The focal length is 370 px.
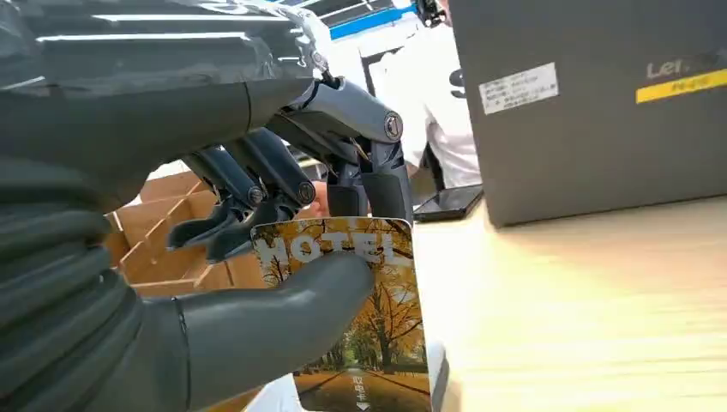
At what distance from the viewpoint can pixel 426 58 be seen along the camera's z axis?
0.812m

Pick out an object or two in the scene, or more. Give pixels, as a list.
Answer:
- sensor (437,377)
- hotel card (376,330)
